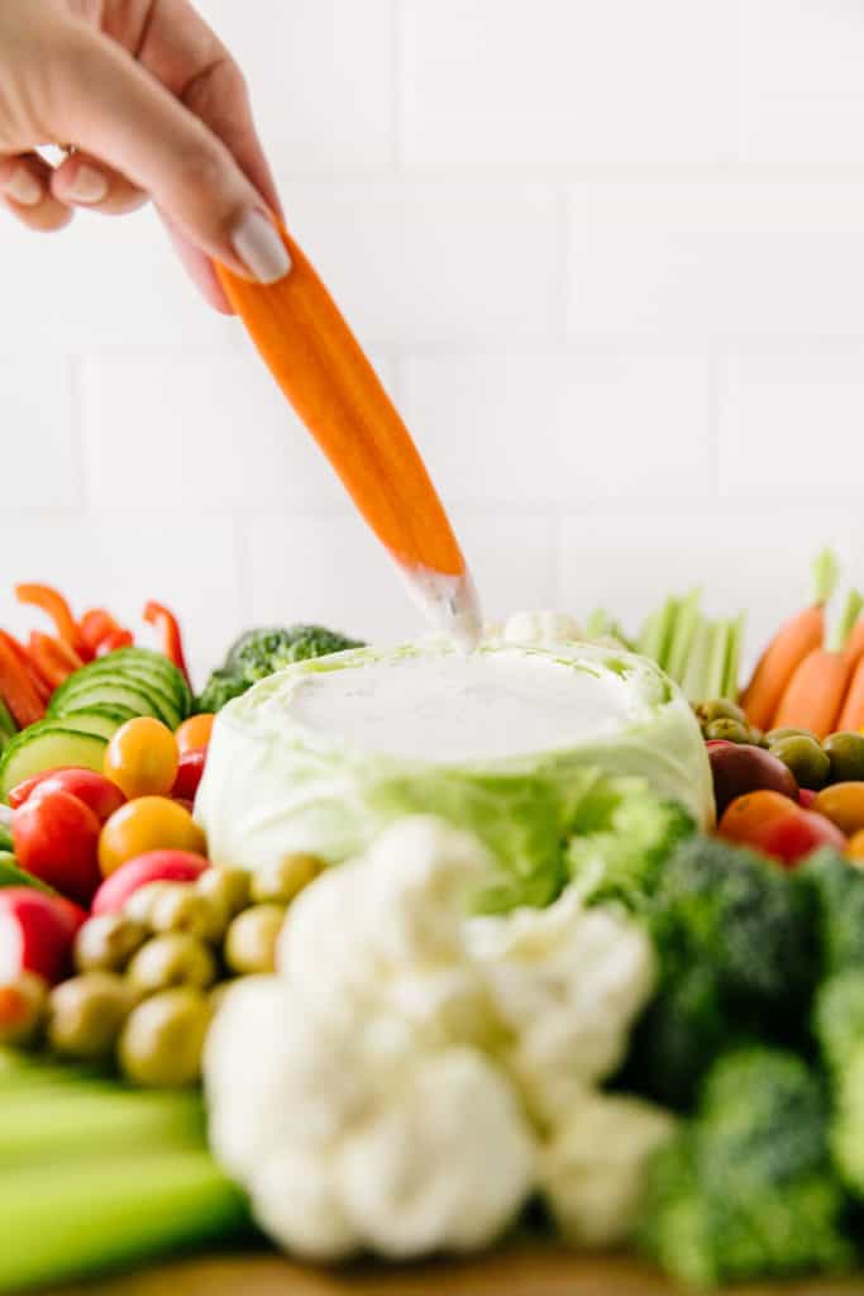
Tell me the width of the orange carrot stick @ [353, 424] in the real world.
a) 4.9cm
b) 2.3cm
b

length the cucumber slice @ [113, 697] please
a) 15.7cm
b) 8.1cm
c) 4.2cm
c

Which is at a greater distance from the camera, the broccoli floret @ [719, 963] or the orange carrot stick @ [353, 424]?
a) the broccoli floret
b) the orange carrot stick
b

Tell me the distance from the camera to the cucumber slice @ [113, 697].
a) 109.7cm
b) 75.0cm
b

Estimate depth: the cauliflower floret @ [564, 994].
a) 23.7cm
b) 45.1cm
b

